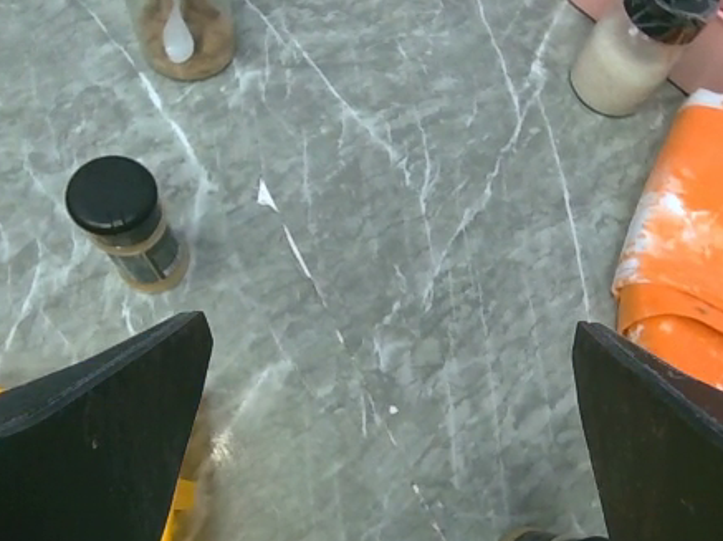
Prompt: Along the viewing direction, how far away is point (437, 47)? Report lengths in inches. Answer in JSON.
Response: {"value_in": 19.2}

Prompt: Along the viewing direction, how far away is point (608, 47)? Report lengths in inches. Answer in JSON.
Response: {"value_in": 17.1}

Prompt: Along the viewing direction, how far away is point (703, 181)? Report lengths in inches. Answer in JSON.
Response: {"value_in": 16.5}

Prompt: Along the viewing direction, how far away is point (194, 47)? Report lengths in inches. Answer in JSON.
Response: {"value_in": 17.0}

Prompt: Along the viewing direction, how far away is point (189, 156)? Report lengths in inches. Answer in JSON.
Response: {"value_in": 17.2}

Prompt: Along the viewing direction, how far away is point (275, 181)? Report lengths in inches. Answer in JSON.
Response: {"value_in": 17.2}

